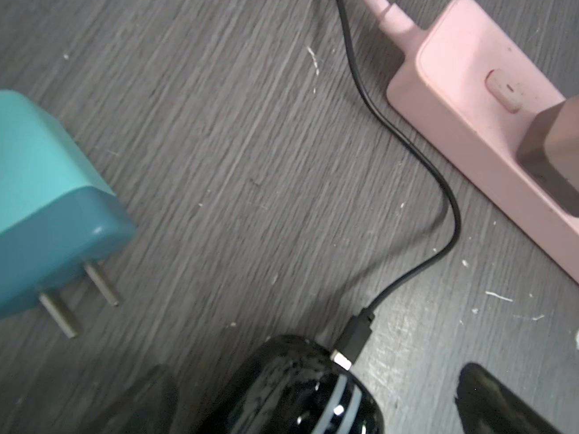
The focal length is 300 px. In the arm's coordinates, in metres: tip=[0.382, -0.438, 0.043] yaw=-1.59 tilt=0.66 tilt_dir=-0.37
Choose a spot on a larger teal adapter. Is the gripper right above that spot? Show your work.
Larger teal adapter: at (3, 215)
Where the gripper would land: (311, 381)
Offset right in the picture ≈ -0.080 m
Offset up in the picture ≈ 0.046 m
Picture right, in the arm's axes = (cos(yaw), sin(yaw)) = (cos(-1.59), sin(-1.59)) = (-0.019, -1.000)
Picture up, in the arm's axes = (-sin(yaw), cos(yaw)) = (1.000, -0.019)
Move = offset right * picture right + offset up * picture up = -0.080 * (-0.019, -1.000) + 0.046 * (1.000, -0.019) = (0.048, 0.079) m
New position = tip + move = (0.382, -0.438) + (0.048, 0.079) = (0.430, -0.359) m
Length of the move = sqrt(0.048^2 + 0.079^2) = 0.092 m
Lined up (within 0.02 m)? 0.092 >= 0.02, so no
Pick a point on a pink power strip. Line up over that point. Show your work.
Pink power strip: at (469, 89)
Where the gripper would land: (311, 381)
Offset right in the picture ≈ 0.064 m
Offset up in the picture ≈ 0.100 m
Picture right, in the arm's axes = (cos(yaw), sin(yaw)) = (cos(-1.59), sin(-1.59)) = (-0.019, -1.000)
Picture up, in the arm's axes = (-sin(yaw), cos(yaw)) = (1.000, -0.019)
Move = offset right * picture right + offset up * picture up = 0.064 * (-0.019, -1.000) + 0.100 * (1.000, -0.019) = (0.099, -0.066) m
New position = tip + move = (0.382, -0.438) + (0.099, -0.066) = (0.481, -0.504) m
Length of the move = sqrt(0.099^2 + (-0.066)^2) = 0.119 m
Lined up to begin with (within 0.02 m)? 0.119 >= 0.02, so no
